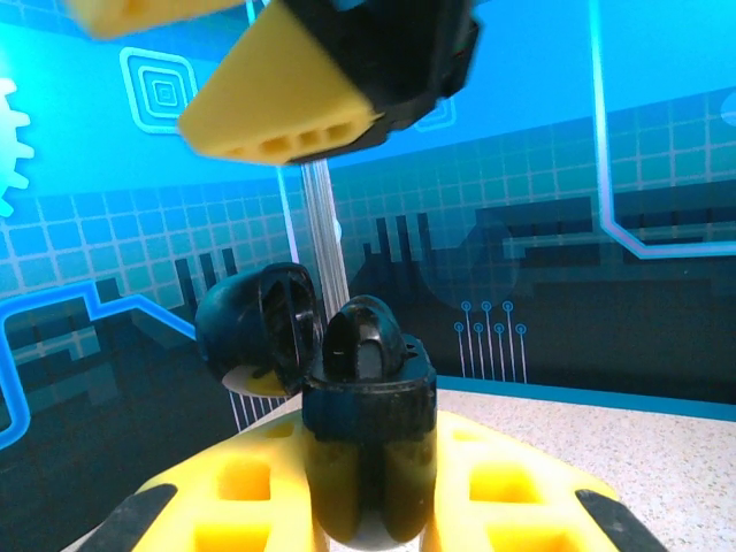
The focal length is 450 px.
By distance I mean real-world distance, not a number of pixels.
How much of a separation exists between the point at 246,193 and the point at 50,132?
0.965 ft

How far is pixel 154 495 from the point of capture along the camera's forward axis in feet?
0.199

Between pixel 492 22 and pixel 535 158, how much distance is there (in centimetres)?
20.8

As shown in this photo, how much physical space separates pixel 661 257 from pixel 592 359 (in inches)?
7.20

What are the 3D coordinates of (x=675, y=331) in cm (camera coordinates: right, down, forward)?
(42.9, 7.9, 61.7)

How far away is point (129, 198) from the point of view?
0.599m

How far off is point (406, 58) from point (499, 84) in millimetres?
597

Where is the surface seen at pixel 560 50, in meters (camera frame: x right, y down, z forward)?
(0.267, -0.312, 0.614)

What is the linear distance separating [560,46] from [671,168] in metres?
0.222

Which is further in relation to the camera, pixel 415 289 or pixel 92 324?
pixel 415 289

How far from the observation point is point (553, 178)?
659 mm

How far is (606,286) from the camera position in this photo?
25.75 inches

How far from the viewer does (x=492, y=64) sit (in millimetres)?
668

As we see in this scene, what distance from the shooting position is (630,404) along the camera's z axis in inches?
25.04

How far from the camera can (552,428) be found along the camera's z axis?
598 millimetres

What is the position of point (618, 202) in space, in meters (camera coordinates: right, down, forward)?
(0.350, -0.101, 0.621)

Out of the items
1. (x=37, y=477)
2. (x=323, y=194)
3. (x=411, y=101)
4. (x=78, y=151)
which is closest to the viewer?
(x=411, y=101)

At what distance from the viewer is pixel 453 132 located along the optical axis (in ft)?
2.380

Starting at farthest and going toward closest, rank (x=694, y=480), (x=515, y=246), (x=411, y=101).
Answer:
(x=515, y=246), (x=694, y=480), (x=411, y=101)

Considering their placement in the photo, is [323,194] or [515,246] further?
[323,194]

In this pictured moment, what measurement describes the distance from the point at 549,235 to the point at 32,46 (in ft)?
2.348

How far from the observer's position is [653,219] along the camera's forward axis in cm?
60.2

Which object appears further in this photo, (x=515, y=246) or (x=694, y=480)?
(x=515, y=246)
